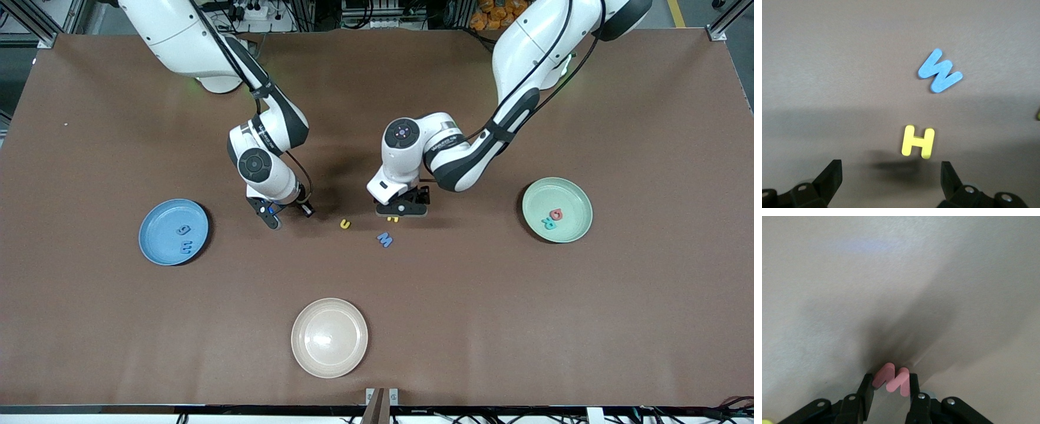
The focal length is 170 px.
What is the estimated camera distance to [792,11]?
0.171 m

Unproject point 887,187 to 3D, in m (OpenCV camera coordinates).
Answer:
(-0.016, 0.089, 0.182)

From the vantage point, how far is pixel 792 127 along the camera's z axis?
0.593 feet

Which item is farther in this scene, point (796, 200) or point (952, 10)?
point (952, 10)

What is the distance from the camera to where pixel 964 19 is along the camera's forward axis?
0.544 ft

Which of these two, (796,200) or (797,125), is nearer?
(796,200)

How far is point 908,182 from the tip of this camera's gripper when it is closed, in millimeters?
32

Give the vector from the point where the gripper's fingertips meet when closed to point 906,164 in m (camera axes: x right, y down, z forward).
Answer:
(0.015, 0.000, 0.015)

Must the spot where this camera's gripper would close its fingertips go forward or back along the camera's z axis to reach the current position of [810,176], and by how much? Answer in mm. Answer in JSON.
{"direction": "forward", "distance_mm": 20}

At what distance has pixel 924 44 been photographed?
0.555ft

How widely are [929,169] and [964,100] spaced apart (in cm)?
8.2

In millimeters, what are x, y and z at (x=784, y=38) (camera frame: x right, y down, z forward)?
(-123, -70, 174)

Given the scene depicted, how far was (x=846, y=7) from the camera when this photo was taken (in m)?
0.169

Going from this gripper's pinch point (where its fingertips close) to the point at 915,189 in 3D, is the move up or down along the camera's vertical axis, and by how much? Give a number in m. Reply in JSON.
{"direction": "down", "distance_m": 0.029}

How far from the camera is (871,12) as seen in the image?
168 mm

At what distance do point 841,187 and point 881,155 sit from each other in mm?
59

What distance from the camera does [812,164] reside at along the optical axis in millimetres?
183

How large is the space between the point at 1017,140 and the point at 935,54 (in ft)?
0.402

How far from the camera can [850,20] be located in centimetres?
17.0

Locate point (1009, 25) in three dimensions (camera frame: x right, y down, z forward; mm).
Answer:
(106, -80, 165)

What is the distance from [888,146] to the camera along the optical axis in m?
0.179

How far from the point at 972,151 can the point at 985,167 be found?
0.023m

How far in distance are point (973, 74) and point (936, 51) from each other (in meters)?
0.044

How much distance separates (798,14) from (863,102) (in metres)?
0.112

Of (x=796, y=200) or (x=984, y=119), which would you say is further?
(x=984, y=119)
